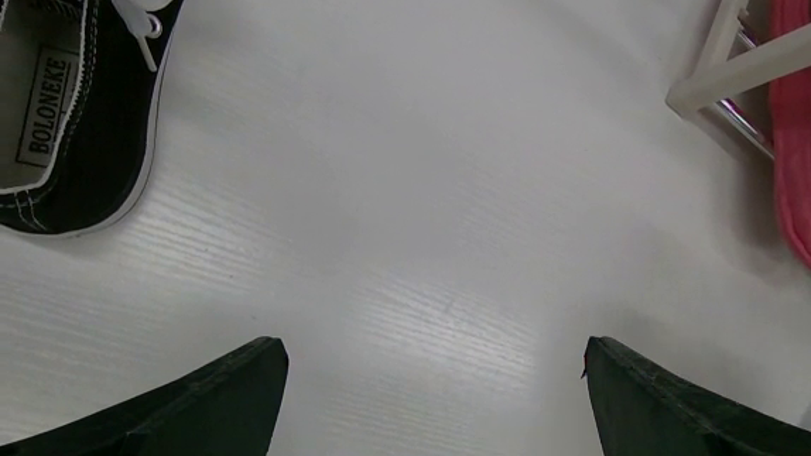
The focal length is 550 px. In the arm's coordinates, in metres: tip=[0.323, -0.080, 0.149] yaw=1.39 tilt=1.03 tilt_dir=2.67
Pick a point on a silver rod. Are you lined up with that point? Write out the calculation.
Silver rod: pixel (726, 109)
Where the gripper would land if lowered vertically: (326, 340)
Error right in the image ≈ 0.253 m
Error up in the image ≈ 0.149 m
Image right, in the arm's axes = (cos(yaw), sin(yaw)) = (cos(1.39), sin(1.39)) = (0.180, 0.984)
Image up, in the arm's axes = (-sin(yaw), cos(yaw)) = (-0.984, 0.180)
Move = error right × image right + error up × image up = 0.253 × (0.180, 0.984) + 0.149 × (-0.984, 0.180) = (-0.101, 0.276) m
New position = tip + move = (0.323, -0.080) + (-0.101, 0.276) = (0.222, 0.196) m
Length of the move = √((-0.101)² + 0.276²) = 0.294 m
Lined up (within 0.02 m)? 0.294 ≥ 0.02, so no
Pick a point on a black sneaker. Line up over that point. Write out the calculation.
Black sneaker: pixel (86, 33)
Where the gripper would land if lowered vertically: (326, 340)
Error right in the image ≈ -0.094 m
Error up in the image ≈ 0.104 m
Image right, in the arm's axes = (cos(yaw), sin(yaw)) = (cos(1.39), sin(1.39)) = (0.180, 0.984)
Image up, in the arm's axes = (-sin(yaw), cos(yaw)) = (-0.984, 0.180)
Move = error right × image right + error up × image up = -0.094 × (0.180, 0.984) + 0.104 × (-0.984, 0.180) = (-0.119, -0.074) m
New position = tip + move = (0.323, -0.080) + (-0.119, -0.074) = (0.204, -0.154) m
Length of the move = √((-0.119)² + (-0.074)²) = 0.140 m
Already lined up (within 0.02 m)? 0.140 ≥ 0.02, so no
